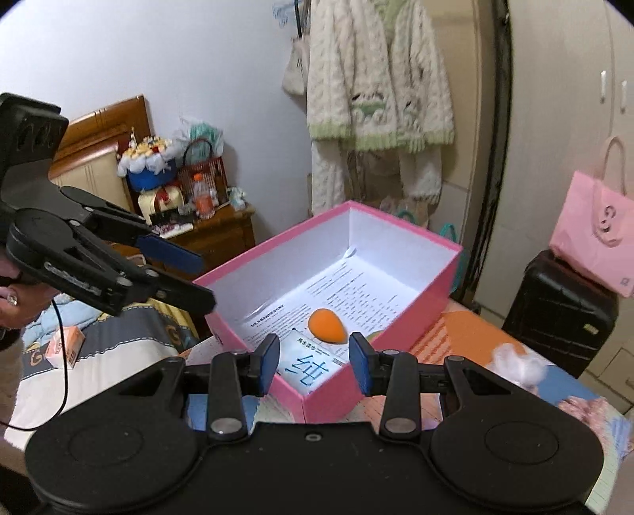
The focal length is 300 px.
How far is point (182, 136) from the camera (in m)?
1.041
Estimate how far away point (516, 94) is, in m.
0.618
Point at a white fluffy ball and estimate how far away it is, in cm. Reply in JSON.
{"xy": [519, 363], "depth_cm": 26.4}
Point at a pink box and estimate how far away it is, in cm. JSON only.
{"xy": [432, 285], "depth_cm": 31.1}
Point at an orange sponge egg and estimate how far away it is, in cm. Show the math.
Location: (327, 325)
Edges: (314, 311), (341, 344)
Size in the image = √((341 - 314)² + (344 - 311)²) = 43 px
Real size ≈ 5.5 cm
Depth = focal length · real size / size in the image = 300 · 5.5 / 43 = 38.4 cm
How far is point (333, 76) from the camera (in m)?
0.704
